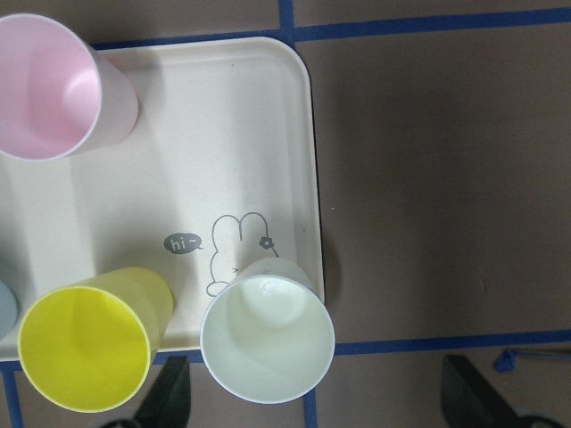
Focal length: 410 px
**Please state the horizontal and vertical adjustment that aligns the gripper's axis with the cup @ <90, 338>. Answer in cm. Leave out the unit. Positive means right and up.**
[-14.9, -4.1]

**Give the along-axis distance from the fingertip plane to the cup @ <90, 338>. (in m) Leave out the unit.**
0.120

